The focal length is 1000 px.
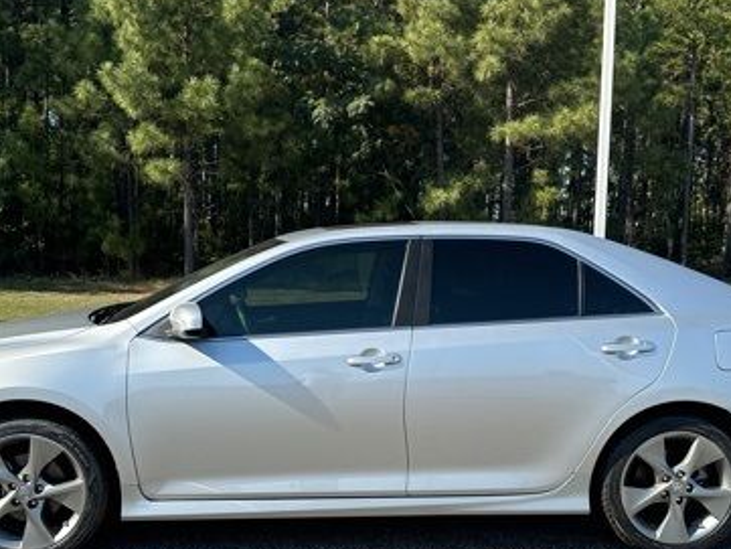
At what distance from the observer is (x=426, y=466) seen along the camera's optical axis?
477 cm

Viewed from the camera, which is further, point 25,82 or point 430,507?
point 25,82

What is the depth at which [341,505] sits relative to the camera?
4730mm

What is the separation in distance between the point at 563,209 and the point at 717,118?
40.5 ft

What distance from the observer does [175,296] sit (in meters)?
4.95

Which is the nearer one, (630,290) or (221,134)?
(630,290)

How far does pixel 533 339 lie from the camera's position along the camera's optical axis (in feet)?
15.9

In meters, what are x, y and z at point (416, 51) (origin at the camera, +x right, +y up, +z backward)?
(1.16, 5.10, -23.38)

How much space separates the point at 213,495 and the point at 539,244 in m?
2.06

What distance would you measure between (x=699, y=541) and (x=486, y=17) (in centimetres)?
1943

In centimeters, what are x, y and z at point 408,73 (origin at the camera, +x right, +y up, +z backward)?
(107, 506, -2574)

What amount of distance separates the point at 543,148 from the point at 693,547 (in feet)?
68.5

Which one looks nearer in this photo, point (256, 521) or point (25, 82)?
point (256, 521)

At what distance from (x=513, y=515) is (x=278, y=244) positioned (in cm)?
184

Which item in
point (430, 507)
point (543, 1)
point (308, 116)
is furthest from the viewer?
point (308, 116)

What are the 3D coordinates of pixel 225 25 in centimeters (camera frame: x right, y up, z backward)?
(-296, 525, -2149)

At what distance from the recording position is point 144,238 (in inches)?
1025

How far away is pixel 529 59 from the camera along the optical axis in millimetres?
23507

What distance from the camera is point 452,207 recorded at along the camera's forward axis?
79.3 ft

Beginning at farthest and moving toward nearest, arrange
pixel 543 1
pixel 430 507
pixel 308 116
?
pixel 308 116 > pixel 543 1 > pixel 430 507

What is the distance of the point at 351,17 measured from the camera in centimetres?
2668

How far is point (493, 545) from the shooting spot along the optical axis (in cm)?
504

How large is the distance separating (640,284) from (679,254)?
33.5 meters
